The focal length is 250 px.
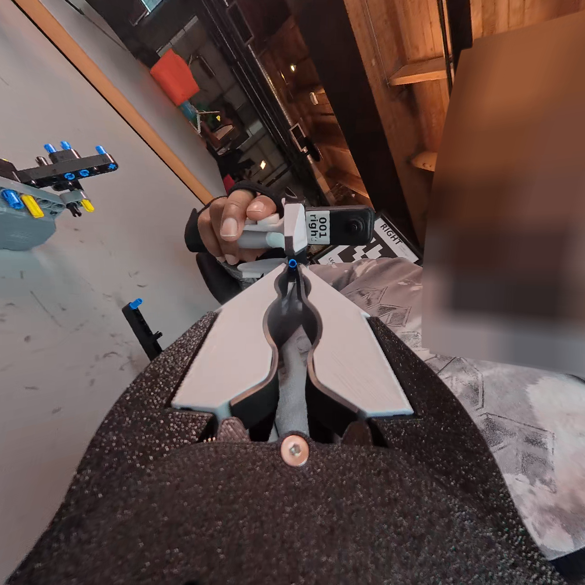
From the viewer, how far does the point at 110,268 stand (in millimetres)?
212

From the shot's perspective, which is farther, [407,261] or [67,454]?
[407,261]

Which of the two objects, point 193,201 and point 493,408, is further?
point 193,201

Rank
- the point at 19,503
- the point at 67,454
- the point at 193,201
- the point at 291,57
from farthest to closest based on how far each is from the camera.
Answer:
the point at 291,57 → the point at 193,201 → the point at 67,454 → the point at 19,503

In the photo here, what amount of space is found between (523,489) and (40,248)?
0.409 meters

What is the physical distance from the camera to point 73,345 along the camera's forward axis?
14.7 cm

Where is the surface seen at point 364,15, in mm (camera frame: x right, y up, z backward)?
(845, 3261, -2891)

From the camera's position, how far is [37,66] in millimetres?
331

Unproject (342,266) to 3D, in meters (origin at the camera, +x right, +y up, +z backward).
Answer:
(0.098, 0.050, -0.480)

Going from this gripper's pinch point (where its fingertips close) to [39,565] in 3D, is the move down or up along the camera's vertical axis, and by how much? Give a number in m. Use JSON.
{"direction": "down", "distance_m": 0.059}

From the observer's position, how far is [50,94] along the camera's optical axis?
0.316m

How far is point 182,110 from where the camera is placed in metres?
2.454

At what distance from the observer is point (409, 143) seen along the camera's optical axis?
3.837 m

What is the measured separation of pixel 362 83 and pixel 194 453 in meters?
4.451

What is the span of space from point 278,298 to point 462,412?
0.234ft

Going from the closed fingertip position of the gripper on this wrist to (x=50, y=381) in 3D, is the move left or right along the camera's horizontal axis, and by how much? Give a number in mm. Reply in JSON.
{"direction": "left", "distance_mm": 124}

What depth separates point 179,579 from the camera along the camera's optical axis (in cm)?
3.7

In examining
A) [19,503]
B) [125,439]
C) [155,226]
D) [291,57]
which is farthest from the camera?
[291,57]

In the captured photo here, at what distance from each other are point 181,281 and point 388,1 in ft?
14.759

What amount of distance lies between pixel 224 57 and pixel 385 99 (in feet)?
10.081

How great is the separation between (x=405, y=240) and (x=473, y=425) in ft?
2.751

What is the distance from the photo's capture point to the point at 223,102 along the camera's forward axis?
4.698 meters

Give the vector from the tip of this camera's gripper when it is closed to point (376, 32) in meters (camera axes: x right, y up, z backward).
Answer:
(1.028, 3.183, -2.865)

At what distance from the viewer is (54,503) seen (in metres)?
0.101

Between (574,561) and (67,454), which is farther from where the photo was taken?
(574,561)

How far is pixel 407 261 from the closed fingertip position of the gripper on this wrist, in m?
0.364

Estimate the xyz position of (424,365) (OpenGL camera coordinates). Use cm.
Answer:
(4.1, -2.2, -7.6)
